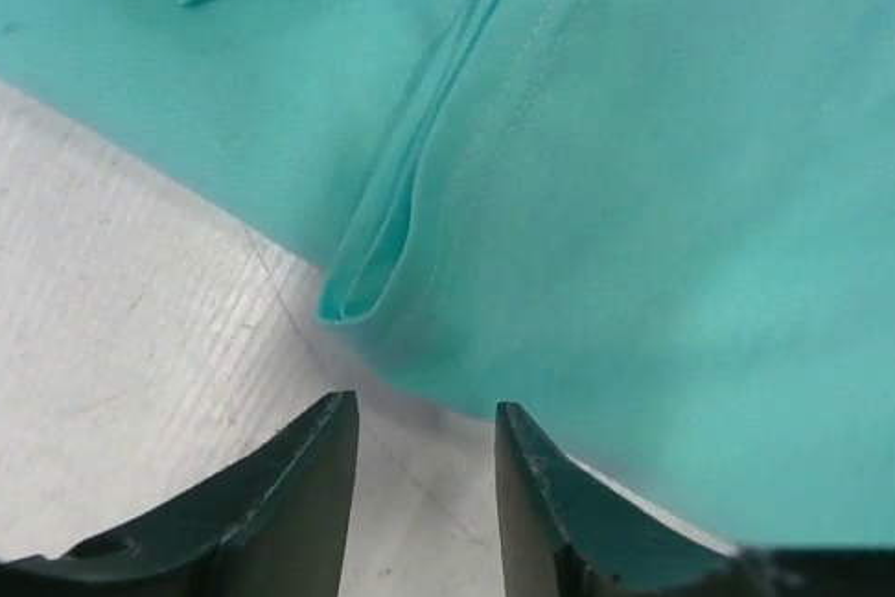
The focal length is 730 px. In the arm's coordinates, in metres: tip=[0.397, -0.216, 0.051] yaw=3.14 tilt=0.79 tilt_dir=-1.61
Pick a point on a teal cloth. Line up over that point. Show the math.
Teal cloth: pixel (662, 166)
Spot straight below the gripper: (424, 387)
Gap right in the image ≈ 0.059 m
Gap up in the image ≈ 0.055 m
Image right, in the arm's axes = (cos(yaw), sin(yaw)) = (cos(3.14), sin(3.14)) = (-1.000, 0.002)
Image up, in the arm's axes = (-sin(yaw), cos(yaw)) = (-0.002, -1.000)
Move = gap right × image right + gap up × image up = 0.059 × (-1.000, 0.002) + 0.055 × (-0.002, -1.000) = (-0.059, -0.055) m
Goal = tip + move = (0.397, -0.216) + (-0.059, -0.055) = (0.338, -0.271) m
Length of the move = √((-0.059)² + (-0.055)²) = 0.081 m
Lined up to begin with (within 0.02 m)? 0.081 ≥ 0.02, so no
